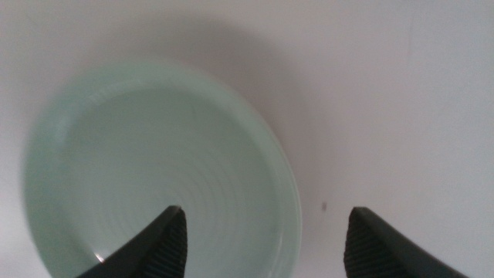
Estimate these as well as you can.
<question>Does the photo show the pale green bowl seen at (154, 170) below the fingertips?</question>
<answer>No.</answer>
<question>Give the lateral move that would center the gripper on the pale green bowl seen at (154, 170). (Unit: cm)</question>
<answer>7.0 centimeters left, roughly.</answer>
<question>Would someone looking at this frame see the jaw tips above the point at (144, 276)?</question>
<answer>Yes.</answer>
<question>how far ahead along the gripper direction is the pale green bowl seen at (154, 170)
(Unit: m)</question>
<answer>Something like 0.114 meters.</answer>
